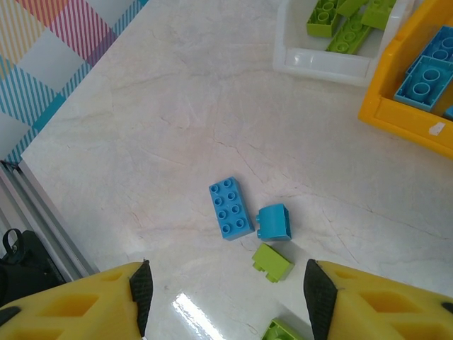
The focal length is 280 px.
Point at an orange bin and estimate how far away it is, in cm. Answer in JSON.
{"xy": [403, 116], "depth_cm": 24.8}
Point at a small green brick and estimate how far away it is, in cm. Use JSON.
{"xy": [272, 261], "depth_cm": 25.6}
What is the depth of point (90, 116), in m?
0.482
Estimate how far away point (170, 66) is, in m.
0.449
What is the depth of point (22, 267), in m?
0.357
